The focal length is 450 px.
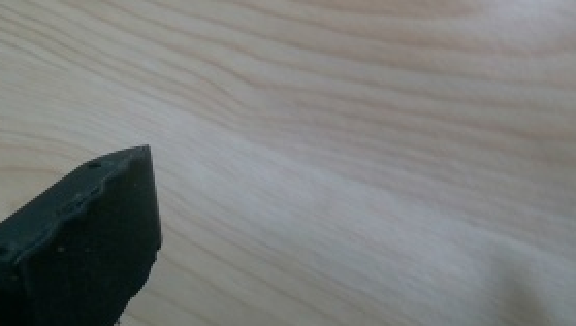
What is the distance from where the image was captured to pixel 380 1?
15.7 centimetres

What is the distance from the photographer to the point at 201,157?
13.9 cm

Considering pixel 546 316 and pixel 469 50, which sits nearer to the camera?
pixel 546 316

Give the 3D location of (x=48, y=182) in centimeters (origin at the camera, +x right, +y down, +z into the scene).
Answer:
(-6.9, 0.5, 14.1)

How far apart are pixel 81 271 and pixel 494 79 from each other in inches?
4.95

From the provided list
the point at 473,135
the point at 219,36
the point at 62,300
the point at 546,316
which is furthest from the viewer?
the point at 219,36

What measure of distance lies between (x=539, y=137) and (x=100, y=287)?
0.12m

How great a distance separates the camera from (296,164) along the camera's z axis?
0.13 meters

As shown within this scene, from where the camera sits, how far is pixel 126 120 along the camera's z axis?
147 mm

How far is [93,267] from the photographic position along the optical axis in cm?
7.2

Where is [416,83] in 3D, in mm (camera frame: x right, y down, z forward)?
(42, -26, 141)

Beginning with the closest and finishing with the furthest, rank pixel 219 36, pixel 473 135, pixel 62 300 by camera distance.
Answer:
pixel 62 300, pixel 473 135, pixel 219 36

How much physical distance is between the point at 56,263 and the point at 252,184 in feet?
0.24

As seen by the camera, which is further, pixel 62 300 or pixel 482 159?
pixel 482 159

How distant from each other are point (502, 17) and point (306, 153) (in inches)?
3.38

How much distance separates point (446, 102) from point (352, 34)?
4.1 cm

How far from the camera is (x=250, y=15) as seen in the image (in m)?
0.16

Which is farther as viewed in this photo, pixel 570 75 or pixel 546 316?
pixel 570 75

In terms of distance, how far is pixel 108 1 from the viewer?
171 millimetres

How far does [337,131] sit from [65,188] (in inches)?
3.21

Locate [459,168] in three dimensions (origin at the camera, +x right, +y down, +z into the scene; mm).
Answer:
(50, 2, 127)

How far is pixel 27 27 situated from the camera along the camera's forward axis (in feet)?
0.56

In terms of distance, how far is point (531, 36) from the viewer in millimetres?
143
